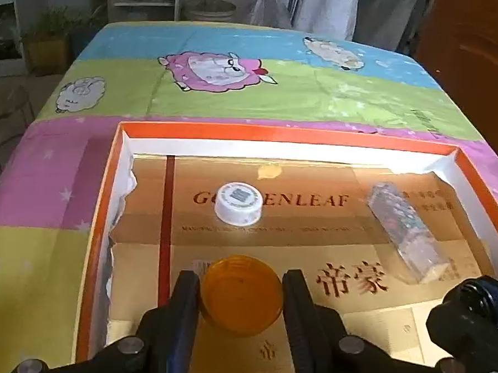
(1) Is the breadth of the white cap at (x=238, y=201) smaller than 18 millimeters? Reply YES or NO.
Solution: NO.
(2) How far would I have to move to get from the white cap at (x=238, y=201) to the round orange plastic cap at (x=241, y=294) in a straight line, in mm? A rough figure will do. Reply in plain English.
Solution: Around 103 millimeters.
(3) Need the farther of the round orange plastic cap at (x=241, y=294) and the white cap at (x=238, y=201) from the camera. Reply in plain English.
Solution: The white cap is further.
